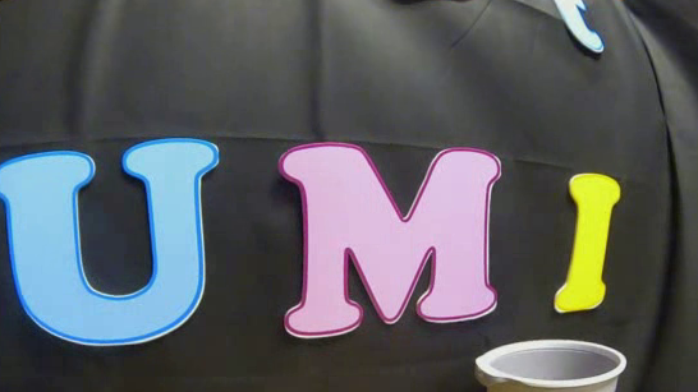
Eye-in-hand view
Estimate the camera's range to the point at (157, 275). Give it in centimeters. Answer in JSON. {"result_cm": 48.3}
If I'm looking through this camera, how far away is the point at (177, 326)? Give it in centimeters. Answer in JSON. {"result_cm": 48.9}
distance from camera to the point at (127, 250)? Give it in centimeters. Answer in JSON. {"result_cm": 47.6}
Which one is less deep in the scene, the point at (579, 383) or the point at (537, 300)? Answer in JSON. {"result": "point at (579, 383)"}
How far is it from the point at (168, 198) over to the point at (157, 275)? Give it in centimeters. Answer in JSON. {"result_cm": 11.7}
